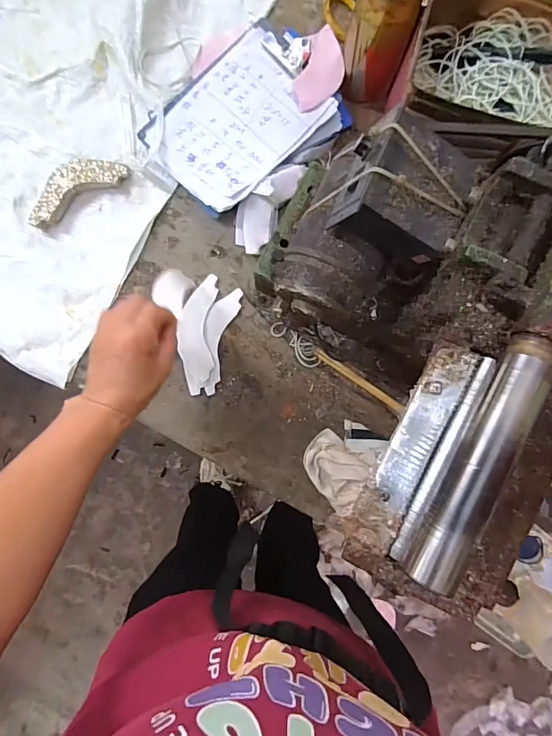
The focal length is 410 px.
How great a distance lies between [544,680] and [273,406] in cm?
135.2

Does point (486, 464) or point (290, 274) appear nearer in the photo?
point (486, 464)

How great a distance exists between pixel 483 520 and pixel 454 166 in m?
0.265

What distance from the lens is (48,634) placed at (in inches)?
45.92

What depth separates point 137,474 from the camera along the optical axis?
118.8cm

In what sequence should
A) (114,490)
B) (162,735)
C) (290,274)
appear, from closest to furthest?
(162,735) < (290,274) < (114,490)

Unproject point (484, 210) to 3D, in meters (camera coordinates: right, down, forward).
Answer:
(0.157, -0.118, 0.306)

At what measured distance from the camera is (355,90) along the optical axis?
520 millimetres

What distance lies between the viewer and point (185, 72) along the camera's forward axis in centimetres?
53.2

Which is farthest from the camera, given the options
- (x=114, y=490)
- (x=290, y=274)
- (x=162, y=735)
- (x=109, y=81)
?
(x=114, y=490)

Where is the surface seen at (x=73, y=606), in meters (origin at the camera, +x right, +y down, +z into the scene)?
(-0.585, 0.686, 1.173)

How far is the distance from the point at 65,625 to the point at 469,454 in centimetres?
135.2

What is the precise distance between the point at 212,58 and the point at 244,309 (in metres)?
0.321

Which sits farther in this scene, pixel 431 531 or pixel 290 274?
pixel 290 274

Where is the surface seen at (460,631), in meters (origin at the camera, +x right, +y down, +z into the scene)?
(0.540, 0.771, 1.190)

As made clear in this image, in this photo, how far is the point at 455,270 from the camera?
12.25 inches

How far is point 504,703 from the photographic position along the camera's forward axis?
3.865 ft

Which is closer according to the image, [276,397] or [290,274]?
[290,274]

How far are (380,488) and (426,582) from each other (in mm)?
68

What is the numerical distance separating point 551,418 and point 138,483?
3.659 feet

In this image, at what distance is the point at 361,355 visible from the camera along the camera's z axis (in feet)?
1.691

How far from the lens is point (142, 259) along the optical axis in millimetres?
521

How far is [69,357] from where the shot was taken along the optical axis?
1.670 ft
